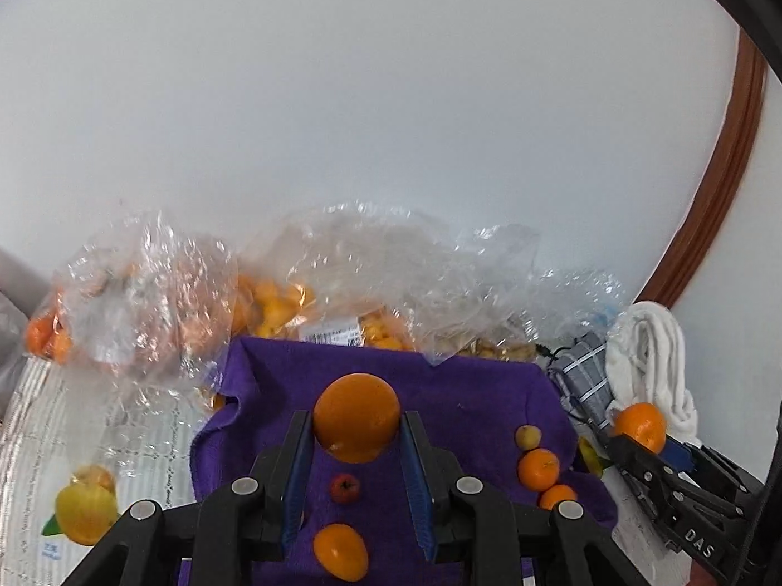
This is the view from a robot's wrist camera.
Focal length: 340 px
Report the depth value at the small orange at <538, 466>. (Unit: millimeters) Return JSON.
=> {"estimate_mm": 257}
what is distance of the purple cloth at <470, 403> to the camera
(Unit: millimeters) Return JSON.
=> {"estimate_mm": 331}
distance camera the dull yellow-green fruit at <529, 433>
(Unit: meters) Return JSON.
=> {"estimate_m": 0.290}
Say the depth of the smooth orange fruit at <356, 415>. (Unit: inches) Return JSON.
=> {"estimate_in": 4.3}
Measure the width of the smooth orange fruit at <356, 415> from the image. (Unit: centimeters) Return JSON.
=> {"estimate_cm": 3.1}
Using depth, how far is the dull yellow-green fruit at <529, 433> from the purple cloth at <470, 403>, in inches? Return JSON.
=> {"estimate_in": 2.7}
